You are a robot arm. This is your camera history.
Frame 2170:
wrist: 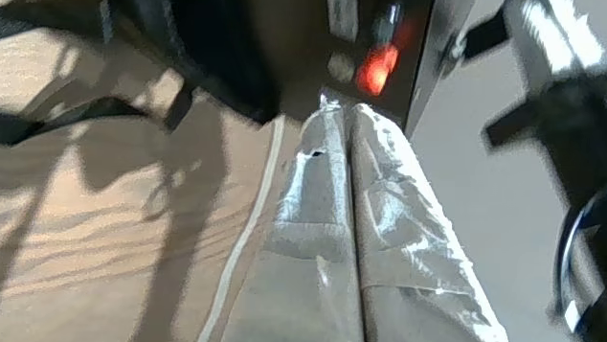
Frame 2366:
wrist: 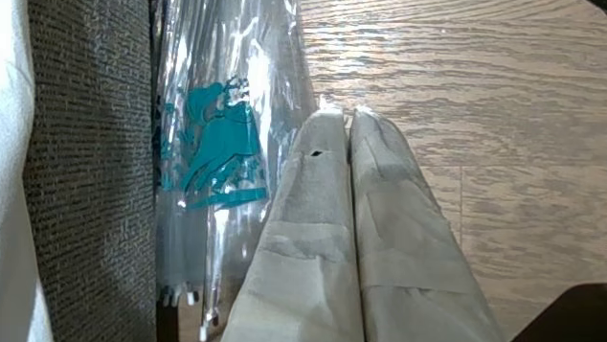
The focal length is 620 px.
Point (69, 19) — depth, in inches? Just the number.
11.9
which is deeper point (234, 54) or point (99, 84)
point (234, 54)
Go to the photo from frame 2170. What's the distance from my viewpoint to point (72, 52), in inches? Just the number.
20.5
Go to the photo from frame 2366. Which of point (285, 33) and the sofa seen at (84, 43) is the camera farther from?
point (285, 33)
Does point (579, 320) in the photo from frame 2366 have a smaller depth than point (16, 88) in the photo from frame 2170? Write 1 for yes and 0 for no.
0
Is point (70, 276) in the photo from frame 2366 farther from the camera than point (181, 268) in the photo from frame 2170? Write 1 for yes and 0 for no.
0
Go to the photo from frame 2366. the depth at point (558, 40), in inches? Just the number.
22.2
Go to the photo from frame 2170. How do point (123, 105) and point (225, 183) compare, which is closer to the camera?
point (123, 105)
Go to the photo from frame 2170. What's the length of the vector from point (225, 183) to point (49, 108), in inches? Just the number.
14.9
